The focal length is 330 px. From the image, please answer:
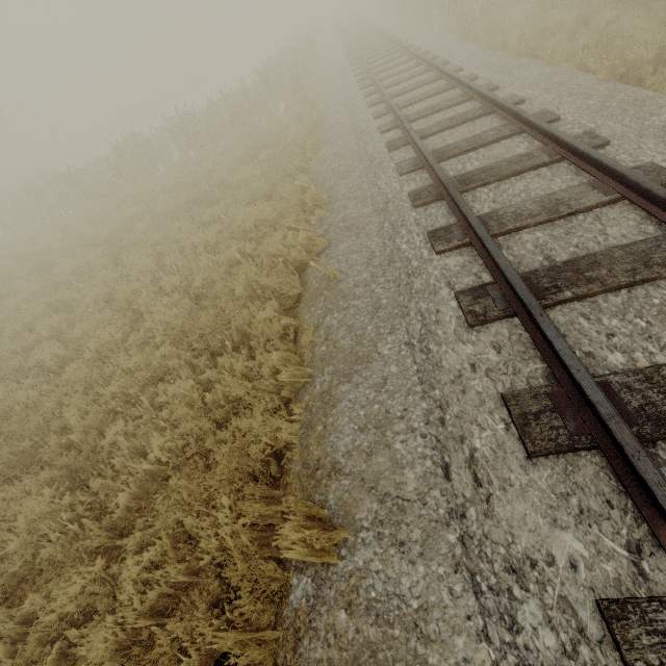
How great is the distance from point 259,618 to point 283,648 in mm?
274

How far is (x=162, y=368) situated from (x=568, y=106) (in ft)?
25.3

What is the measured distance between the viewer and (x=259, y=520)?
279cm

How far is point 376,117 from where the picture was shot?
26.8ft

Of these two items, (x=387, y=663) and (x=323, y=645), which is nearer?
(x=387, y=663)

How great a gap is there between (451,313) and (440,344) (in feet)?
1.22

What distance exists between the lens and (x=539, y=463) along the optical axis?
216 cm

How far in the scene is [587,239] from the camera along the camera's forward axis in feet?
10.9

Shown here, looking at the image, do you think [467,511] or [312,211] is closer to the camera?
[467,511]

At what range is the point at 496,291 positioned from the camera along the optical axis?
3.16m

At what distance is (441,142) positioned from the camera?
6.05 meters

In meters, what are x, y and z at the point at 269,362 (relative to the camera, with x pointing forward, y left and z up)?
(4.09, 0.79, -0.36)

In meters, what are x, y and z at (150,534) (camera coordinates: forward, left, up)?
(3.40, 1.87, -2.06)

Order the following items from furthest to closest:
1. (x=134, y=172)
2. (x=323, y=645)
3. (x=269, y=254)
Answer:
(x=134, y=172), (x=269, y=254), (x=323, y=645)

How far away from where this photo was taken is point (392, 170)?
5910mm

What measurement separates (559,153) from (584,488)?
4325 millimetres

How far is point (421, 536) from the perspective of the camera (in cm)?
224

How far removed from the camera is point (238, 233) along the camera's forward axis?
22.4ft

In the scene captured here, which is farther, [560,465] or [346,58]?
[346,58]

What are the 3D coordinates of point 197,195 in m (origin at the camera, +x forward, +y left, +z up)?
(9.62, 3.92, 3.98)

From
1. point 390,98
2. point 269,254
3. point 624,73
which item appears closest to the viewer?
point 269,254
